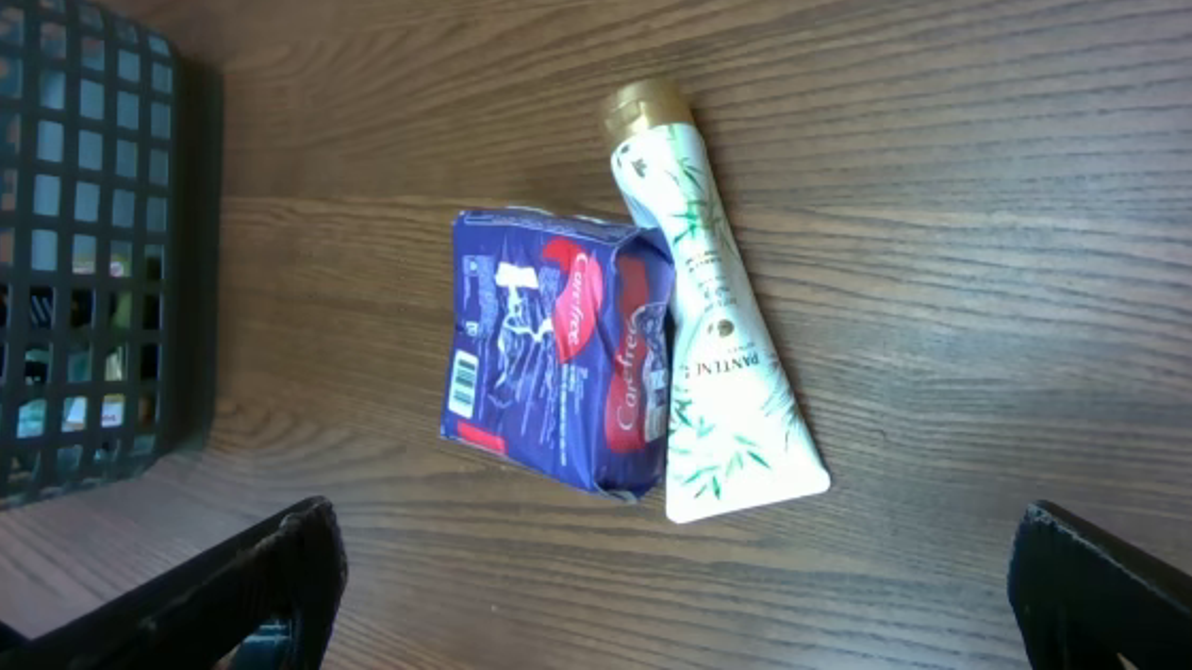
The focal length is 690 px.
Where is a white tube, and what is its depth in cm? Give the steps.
Pixel: (743, 464)
Opposite edges: (656, 81), (750, 507)
Apparent size = √((750 - 656)² + (507 - 81)²) = 436 px
True size ≈ 21.0 cm
Depth = focal length · true size / apparent size = 690 · 21.0 / 436 = 33.2 cm
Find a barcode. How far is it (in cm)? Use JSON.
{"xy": [462, 362], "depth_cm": 35.9}
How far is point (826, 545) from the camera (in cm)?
32.6
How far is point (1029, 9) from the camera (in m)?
0.305
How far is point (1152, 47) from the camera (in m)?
0.283
